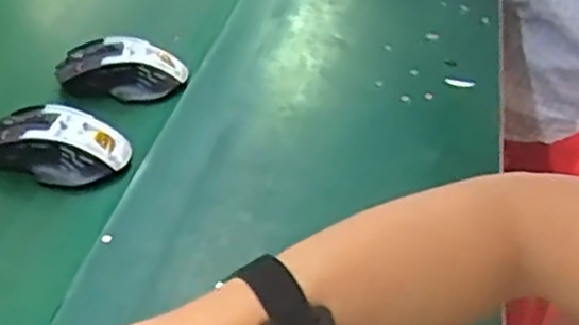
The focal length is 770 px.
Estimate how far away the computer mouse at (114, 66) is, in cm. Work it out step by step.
Edges: (55, 69), (189, 70)
Real span ≈ 12.6 cm
Span in the image = √((189 − 55)² + (70 − 69)²) = 134 px
Depth = focal length × real span ÷ span in the image = 770 × 12.6 ÷ 134 = 72.4 cm
